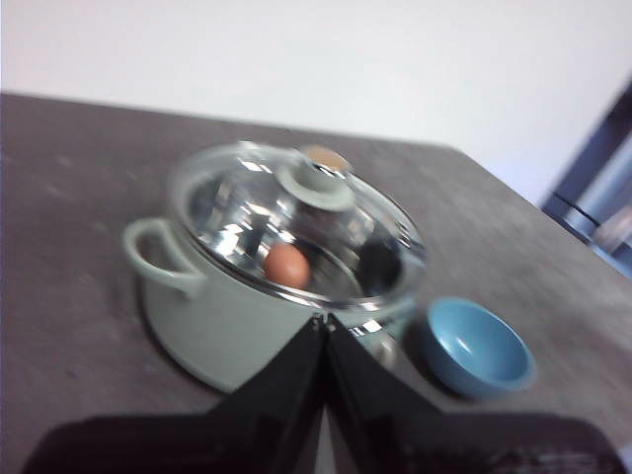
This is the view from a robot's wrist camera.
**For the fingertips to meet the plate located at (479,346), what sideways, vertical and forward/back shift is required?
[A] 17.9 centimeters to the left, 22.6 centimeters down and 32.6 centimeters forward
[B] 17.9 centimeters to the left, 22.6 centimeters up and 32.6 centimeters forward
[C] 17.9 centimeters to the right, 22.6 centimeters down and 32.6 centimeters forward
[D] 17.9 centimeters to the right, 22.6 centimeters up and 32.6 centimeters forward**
C

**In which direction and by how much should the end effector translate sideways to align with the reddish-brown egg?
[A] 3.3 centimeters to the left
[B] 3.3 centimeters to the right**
A

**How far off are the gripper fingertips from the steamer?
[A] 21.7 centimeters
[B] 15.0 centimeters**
A

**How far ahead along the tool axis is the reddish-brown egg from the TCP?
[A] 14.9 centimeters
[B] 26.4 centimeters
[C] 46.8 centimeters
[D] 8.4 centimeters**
B

